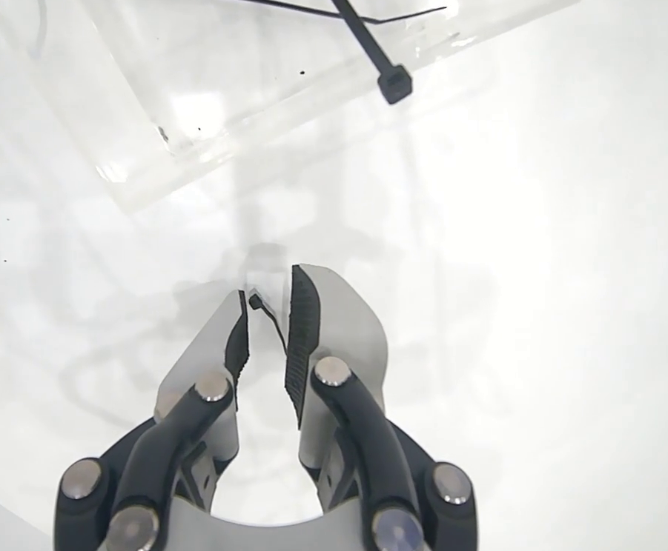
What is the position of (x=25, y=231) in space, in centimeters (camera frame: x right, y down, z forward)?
(-10.4, -1.4, 10.5)

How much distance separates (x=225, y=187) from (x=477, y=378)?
0.464 ft

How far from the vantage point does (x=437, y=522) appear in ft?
0.214

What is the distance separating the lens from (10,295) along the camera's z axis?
0.380ft

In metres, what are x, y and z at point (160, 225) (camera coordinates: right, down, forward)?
(-0.058, -0.016, 0.113)

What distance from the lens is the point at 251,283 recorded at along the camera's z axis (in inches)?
5.14

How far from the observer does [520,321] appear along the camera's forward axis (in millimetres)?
161

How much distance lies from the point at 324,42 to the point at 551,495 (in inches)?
11.60

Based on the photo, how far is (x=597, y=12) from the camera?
103 mm

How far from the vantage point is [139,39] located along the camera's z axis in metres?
0.085

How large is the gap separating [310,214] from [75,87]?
78mm

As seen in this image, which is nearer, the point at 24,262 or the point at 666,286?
the point at 24,262

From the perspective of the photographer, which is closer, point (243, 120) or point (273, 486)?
point (243, 120)

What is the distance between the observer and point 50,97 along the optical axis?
0.286 feet

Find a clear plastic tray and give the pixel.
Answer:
(262, 98)

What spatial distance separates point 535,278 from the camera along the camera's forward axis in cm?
15.0

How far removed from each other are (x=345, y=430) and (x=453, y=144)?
0.297 feet

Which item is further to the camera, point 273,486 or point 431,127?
point 273,486
